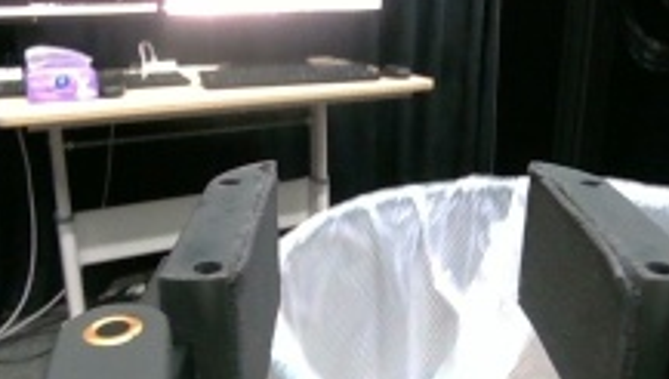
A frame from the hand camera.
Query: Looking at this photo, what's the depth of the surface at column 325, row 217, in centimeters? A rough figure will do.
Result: 29 centimeters
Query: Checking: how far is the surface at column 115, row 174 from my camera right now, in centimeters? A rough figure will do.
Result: 197 centimeters
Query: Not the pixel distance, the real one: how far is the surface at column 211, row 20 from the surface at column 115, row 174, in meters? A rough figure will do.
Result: 0.54 meters
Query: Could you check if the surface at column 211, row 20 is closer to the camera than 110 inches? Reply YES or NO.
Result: YES
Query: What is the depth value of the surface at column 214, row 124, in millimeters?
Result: 2032 millimeters
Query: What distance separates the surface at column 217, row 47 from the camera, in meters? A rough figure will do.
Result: 2.01 meters
